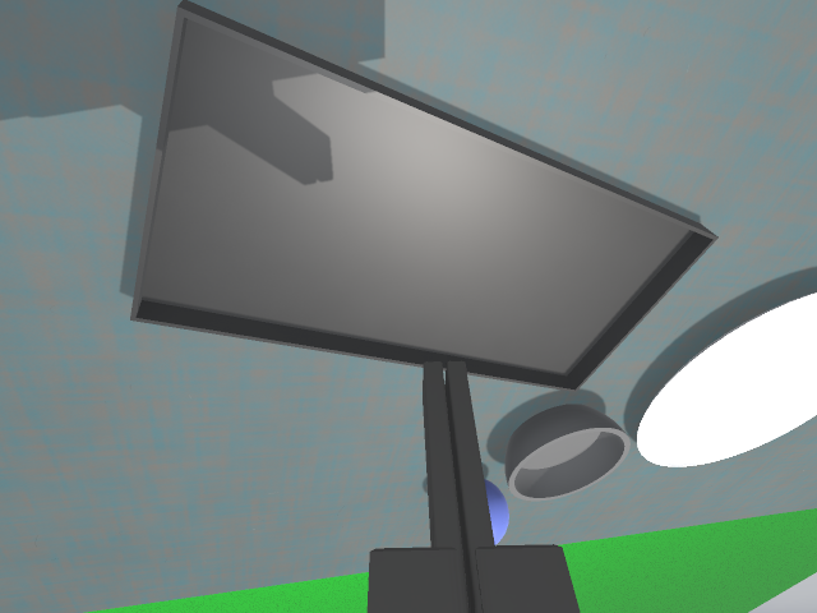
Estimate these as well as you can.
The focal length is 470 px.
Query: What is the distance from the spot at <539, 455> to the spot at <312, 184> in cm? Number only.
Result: 23
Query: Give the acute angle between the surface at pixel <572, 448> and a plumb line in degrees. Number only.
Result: 90
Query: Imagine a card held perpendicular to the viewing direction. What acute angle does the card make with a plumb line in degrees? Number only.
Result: 48
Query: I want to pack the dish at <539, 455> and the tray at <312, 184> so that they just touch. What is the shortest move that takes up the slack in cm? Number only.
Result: 2
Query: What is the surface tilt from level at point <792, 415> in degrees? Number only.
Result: 24
